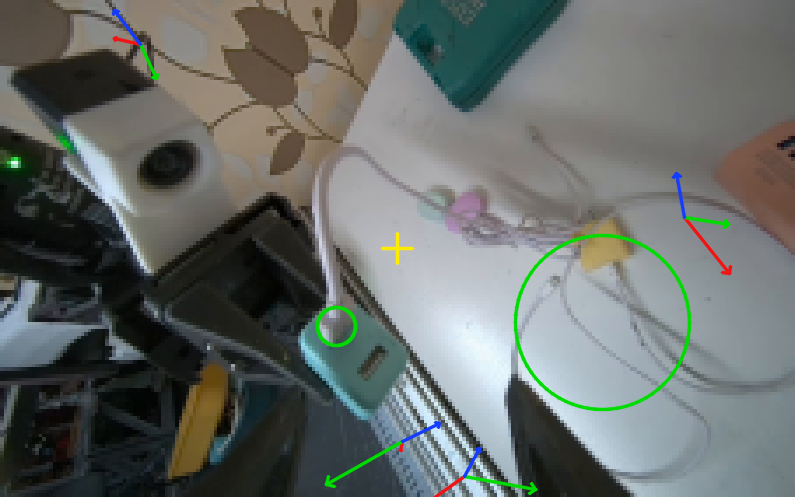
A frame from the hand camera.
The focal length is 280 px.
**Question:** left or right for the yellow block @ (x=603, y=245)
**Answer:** right

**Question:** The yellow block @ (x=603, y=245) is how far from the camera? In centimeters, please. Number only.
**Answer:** 27.9

